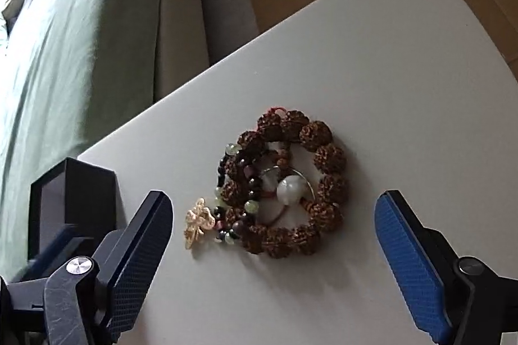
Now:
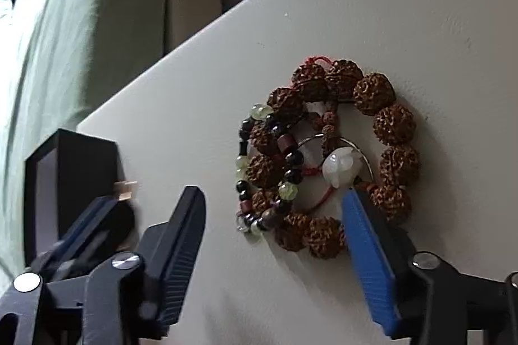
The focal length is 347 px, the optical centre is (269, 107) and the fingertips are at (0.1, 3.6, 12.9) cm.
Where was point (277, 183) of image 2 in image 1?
[243, 202]
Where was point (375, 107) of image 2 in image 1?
[315, 146]
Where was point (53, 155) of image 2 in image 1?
[59, 181]
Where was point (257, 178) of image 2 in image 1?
[229, 198]
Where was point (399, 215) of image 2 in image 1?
[330, 223]
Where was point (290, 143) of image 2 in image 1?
[253, 171]
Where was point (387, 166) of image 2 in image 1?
[321, 188]
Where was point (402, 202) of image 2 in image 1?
[332, 214]
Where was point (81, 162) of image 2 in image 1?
[85, 188]
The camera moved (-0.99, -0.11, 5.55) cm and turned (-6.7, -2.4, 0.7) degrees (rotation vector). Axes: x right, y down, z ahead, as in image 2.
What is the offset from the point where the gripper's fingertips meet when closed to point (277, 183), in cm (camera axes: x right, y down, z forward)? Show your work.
In image 1: (243, 202)
Lens distortion: too large to triangulate
Depth by eye ~ 16.5 cm
Right of the camera = (x - centre x) * depth / focal length = (277 - 269) * 16.5 / 347 = 0.4 cm
Down from the camera = (y - centre y) * depth / focal length = (183 - 107) * 16.5 / 347 = 3.6 cm
Offset = (right, down, depth) - fingertips = (0.4, 3.6, 16.5) - (0.1, 3.6, 12.9) = (0.3, 0.0, 3.6) cm
Between the fingers? no
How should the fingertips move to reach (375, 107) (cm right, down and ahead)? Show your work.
In image 1: (315, 146)
Lens distortion: small
Without the rotation = (315, 146) rotated by (6.7, 2.4, -0.7) degrees = (330, 105)
Disparity in x = 330 - 375 = -45 px
Pixels from centre = 330 - 269 = 61 px
Depth = (focal length * move right - pixels from centre * move ahead) / disparity = (347 * (-0.99) - 61 * 5.55) / (-45) = (-343.53 - 338.55) / (-45) = -682.08 / (-45) = 15.2 cm
Right of the camera ~ 4.8 cm
Down from the camera ~ 0.0 cm
Offset = (right, down, depth) - fingertips = (4.8, 0.0, 15.2) - (0.1, 3.6, 12.9) = (4.7, -3.6, 2.3) cm
Between the fingers? no
